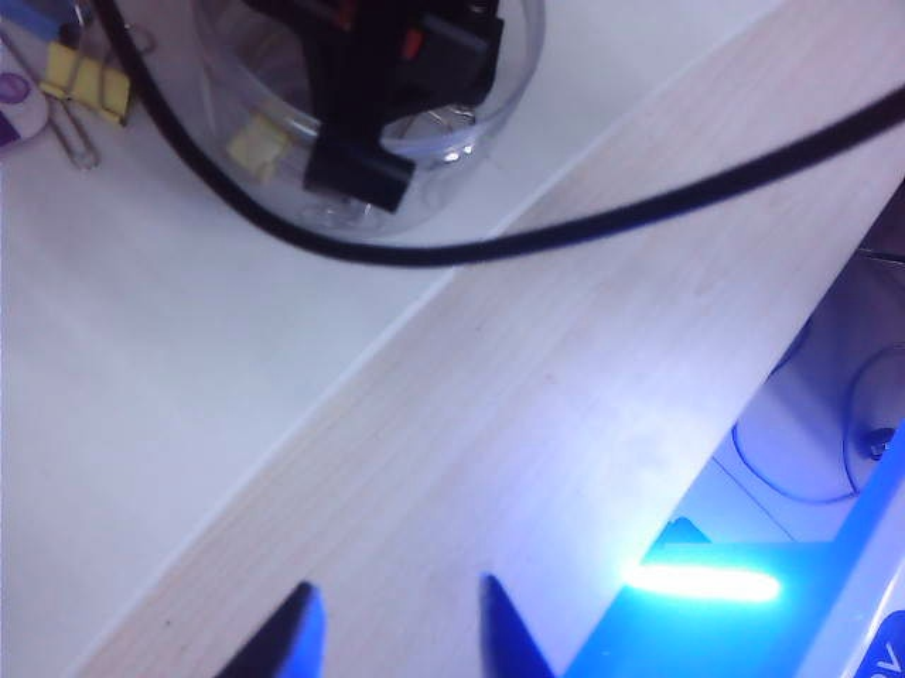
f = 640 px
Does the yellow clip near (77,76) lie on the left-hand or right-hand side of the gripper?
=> Left, judging by the image.
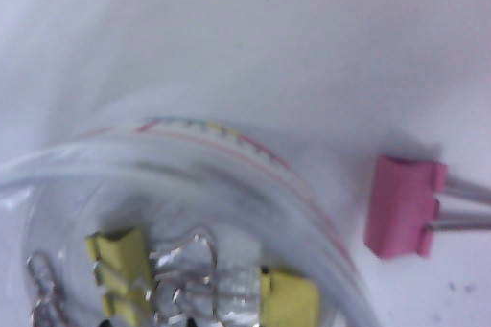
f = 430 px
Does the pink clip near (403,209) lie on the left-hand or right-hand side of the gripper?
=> Right, judging by the image.
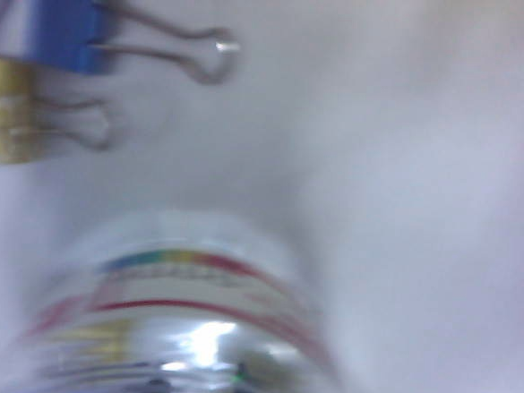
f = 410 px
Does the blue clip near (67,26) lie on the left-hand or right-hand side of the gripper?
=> Left, judging by the image.
